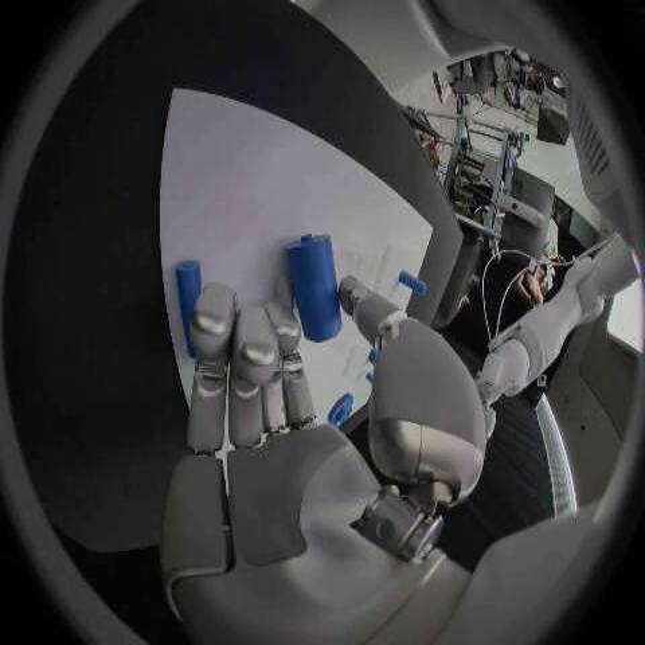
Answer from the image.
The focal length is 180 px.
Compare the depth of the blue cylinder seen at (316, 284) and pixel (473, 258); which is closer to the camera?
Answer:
blue cylinder seen at (316, 284)
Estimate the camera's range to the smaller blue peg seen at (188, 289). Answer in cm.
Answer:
8.2
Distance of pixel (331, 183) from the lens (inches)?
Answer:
5.1
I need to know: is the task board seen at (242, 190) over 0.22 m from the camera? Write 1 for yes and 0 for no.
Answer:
0
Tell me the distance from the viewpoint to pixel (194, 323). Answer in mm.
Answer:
63
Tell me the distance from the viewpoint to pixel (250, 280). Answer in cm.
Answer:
12.3
